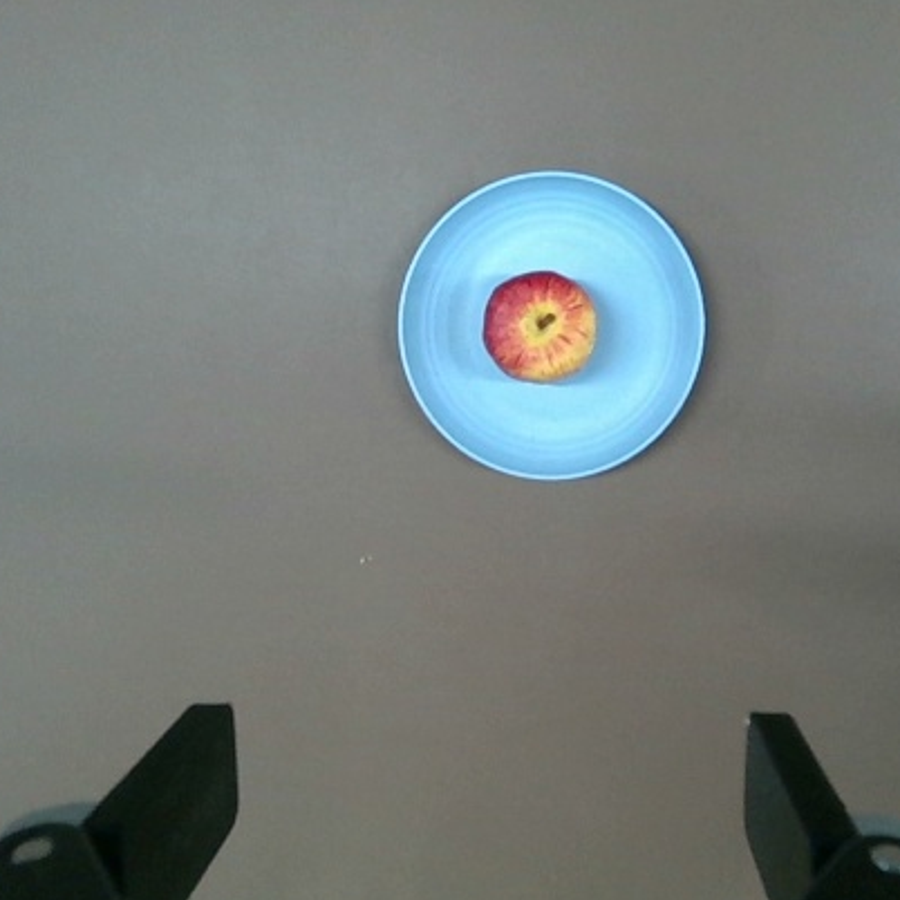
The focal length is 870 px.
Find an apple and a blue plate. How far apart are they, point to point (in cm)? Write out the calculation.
Apple: at (542, 323), depth ≈ 52.2 cm
Blue plate: at (576, 225), depth ≈ 56.8 cm
Gap in the image plane ≈ 7.4 cm
Depth gap = 56.8 − 52.2 = 4.6 cm
Total distance = √(gap in the image plane² + depth gap²) = √(7.4² + 4.6²) = 8.7 cm
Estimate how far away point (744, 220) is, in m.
0.567
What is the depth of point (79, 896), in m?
0.093
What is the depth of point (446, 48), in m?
0.565
